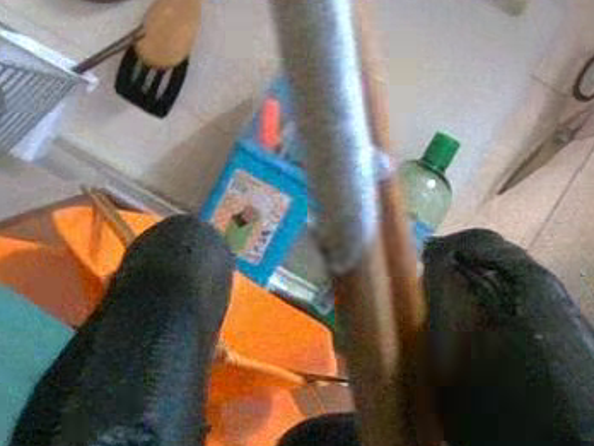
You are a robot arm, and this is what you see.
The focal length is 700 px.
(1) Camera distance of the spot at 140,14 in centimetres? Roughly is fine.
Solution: 78
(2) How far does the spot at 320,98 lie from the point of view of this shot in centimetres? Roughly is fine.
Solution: 8
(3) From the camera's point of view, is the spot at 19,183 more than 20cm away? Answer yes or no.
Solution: Yes
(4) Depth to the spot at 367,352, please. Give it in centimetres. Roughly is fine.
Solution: 9
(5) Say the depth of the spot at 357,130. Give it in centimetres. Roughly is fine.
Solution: 8
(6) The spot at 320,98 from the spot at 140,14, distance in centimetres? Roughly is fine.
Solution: 76
